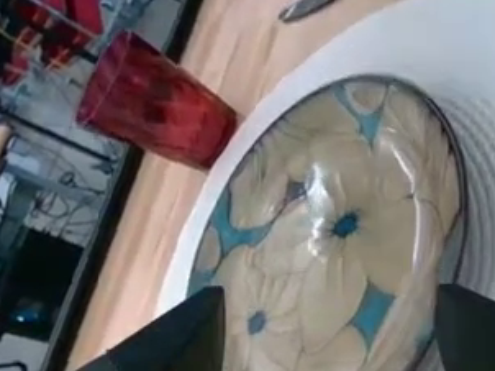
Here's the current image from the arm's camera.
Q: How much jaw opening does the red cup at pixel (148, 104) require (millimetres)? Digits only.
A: 74
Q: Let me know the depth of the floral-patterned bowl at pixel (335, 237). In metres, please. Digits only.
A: 0.305
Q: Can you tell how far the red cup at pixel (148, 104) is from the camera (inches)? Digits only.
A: 16.7
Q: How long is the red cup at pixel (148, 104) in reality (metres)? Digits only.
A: 0.135
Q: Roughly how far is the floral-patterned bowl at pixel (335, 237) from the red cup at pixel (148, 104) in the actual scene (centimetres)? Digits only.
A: 20.9
